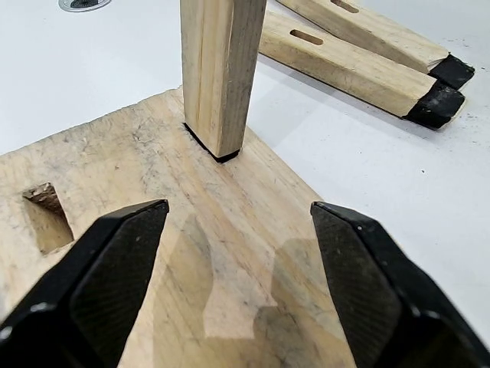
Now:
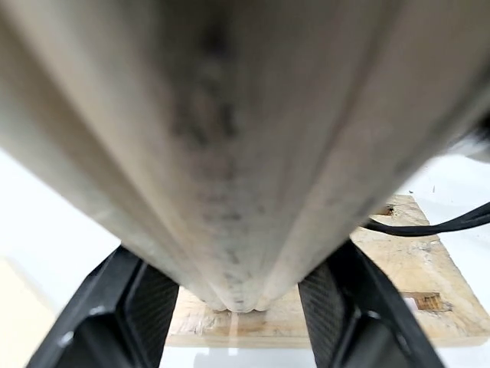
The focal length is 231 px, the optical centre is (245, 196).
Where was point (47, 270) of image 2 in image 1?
out of view
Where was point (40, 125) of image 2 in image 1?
out of view
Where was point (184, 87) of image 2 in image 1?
out of view
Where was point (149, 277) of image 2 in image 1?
on the gripper
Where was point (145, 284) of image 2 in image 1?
on the gripper
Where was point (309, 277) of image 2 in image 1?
on the gripper
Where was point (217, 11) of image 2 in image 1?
out of view
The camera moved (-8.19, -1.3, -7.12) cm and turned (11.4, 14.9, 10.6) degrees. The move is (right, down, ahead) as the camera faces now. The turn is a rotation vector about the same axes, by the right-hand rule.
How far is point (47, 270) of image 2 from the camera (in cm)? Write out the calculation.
In image 1: out of view, so can't triangulate
Depth ≈ 16.4 cm
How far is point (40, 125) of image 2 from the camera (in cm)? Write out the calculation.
In image 1: out of view, so can't triangulate
Depth ≈ 3.5 cm
